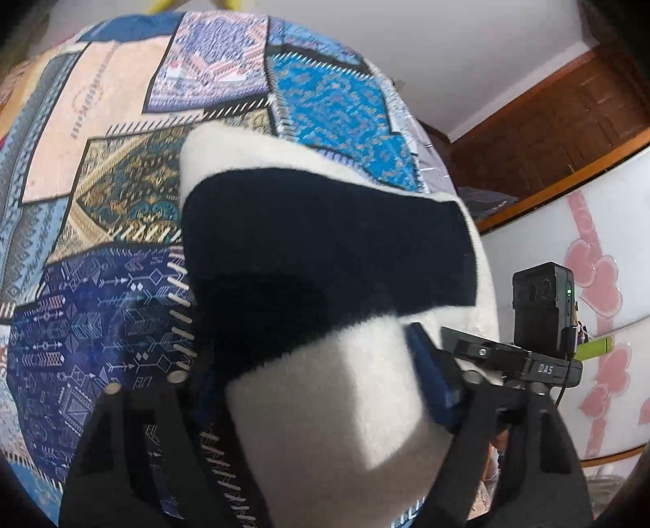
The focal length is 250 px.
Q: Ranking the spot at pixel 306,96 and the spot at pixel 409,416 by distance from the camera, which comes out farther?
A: the spot at pixel 306,96
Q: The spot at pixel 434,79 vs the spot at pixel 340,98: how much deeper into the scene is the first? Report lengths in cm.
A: 88.9 cm
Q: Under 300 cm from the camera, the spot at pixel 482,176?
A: yes
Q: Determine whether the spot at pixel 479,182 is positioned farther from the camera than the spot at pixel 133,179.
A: yes
